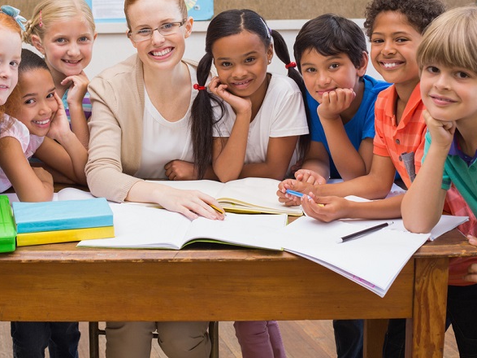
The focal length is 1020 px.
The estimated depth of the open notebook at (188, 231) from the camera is 78.2 inches.
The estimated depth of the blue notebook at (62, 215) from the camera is 77.6 inches.
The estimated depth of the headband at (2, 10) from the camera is 95.6 inches.
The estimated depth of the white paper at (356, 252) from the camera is 74.3 inches.
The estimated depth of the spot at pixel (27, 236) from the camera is 76.2 inches.
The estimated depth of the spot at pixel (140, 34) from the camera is 99.8 inches.
